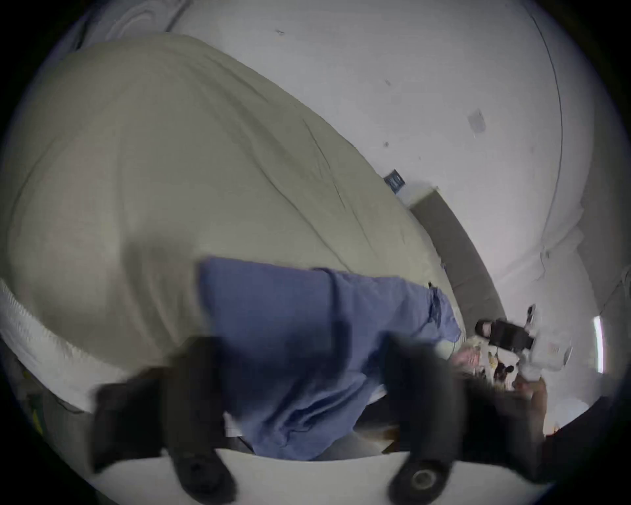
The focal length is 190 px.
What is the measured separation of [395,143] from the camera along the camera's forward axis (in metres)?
1.077

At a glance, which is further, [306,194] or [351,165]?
[351,165]

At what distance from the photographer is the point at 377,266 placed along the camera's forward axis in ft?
0.978

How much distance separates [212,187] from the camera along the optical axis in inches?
5.23

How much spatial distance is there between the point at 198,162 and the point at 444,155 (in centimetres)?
166.3

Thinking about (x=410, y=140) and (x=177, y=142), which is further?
(x=410, y=140)

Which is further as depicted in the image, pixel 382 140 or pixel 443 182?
pixel 443 182

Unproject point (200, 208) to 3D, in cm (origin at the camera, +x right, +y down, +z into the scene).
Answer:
(-8.5, -3.2, 11.7)

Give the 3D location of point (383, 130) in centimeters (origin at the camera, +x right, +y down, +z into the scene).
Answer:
(44.4, -81.0, 100.4)

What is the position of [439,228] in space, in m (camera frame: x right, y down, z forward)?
(0.917, -0.188, 1.181)

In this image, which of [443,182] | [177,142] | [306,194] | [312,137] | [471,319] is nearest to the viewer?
[177,142]

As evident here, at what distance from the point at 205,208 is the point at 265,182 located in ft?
0.274

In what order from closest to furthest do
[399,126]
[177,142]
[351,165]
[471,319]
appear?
[177,142] < [351,165] < [471,319] < [399,126]

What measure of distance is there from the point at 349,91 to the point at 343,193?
946mm

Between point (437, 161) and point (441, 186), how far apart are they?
28.6 centimetres

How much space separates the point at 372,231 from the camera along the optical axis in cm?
36.3

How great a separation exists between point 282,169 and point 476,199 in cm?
221.6

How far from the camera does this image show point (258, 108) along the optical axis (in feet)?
0.901

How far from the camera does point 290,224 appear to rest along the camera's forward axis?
18.5 cm

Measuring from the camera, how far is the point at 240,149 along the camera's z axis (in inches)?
7.05

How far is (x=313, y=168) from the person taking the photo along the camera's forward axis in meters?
0.302

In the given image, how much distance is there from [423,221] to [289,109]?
1275 millimetres

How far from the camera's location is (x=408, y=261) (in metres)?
0.507
